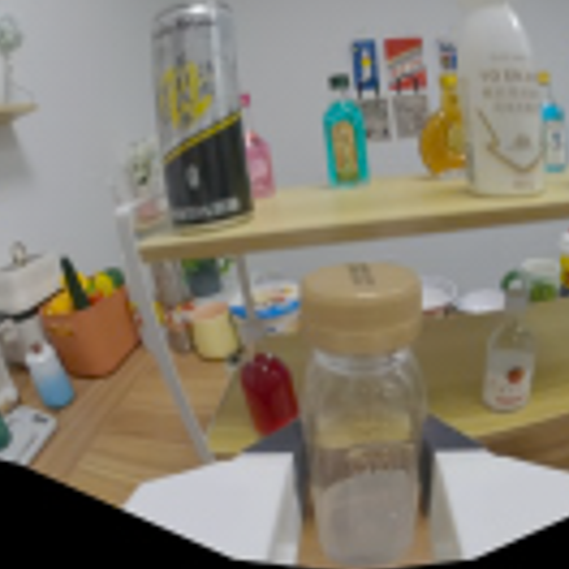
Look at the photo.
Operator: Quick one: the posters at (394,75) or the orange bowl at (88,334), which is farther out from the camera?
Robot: The posters
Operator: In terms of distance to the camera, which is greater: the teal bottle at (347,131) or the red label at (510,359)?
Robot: The teal bottle
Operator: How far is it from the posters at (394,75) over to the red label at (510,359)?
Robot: Approx. 1907 mm
